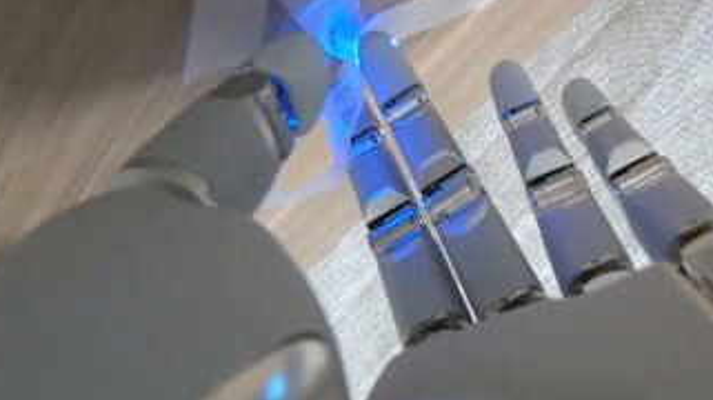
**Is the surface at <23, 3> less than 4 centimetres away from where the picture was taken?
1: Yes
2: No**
2

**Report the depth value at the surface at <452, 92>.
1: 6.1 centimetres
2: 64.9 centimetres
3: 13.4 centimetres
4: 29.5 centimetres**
4

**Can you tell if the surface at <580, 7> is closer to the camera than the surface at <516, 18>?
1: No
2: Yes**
1

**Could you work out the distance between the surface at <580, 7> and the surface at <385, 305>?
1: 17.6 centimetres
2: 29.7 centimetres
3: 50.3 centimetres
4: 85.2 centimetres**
2

